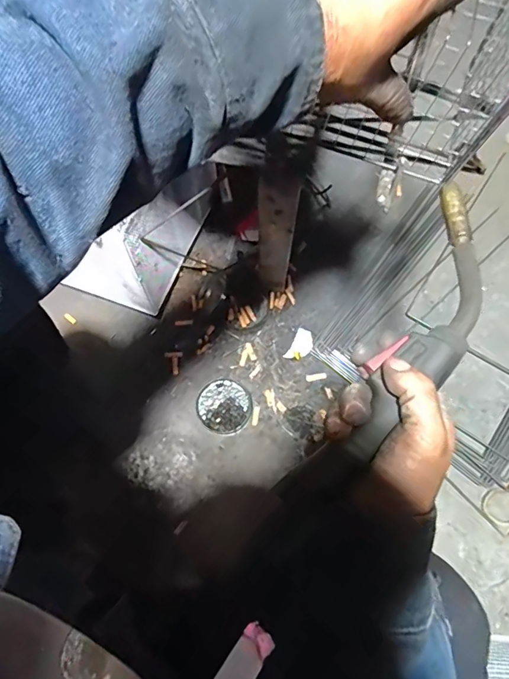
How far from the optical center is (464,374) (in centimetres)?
81.3

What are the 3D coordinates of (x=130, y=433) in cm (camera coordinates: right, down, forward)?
(-22.3, 16.9, 79.2)

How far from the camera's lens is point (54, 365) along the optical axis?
0.479 meters

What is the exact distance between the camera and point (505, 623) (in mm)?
702

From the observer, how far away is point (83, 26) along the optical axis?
16.1 cm

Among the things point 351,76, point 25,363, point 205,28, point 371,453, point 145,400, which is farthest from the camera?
point 145,400

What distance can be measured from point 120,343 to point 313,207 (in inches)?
18.01

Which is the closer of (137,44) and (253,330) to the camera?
(137,44)

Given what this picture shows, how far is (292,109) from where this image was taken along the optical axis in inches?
9.11

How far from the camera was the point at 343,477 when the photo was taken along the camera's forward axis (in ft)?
0.891

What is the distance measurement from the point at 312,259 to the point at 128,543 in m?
0.609

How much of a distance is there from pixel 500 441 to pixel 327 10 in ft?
2.465

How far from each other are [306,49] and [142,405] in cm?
69.4

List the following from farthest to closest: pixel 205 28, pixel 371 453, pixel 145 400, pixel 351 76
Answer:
1. pixel 145 400
2. pixel 371 453
3. pixel 351 76
4. pixel 205 28

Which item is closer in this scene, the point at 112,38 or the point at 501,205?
the point at 112,38

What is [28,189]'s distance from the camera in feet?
0.576

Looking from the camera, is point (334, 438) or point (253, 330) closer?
point (334, 438)

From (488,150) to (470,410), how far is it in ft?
1.764

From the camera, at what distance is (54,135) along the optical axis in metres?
0.170

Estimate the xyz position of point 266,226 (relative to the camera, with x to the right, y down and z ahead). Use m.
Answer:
(0.016, -0.155, 0.605)

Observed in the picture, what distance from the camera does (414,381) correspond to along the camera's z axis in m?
0.263

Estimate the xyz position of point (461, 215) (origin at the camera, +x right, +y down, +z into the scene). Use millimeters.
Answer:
(158, -95, 336)

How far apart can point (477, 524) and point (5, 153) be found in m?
0.825
